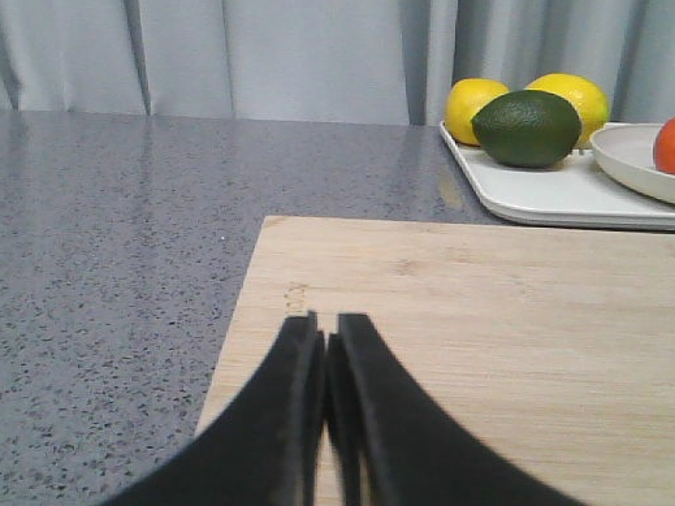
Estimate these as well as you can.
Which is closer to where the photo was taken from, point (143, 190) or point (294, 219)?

point (294, 219)

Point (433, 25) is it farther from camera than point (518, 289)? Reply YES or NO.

YES

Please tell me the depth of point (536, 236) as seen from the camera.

378 millimetres

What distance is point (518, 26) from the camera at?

676 millimetres

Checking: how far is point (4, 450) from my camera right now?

226 millimetres

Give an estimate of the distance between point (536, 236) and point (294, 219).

143 millimetres

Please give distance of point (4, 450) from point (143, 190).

270 millimetres

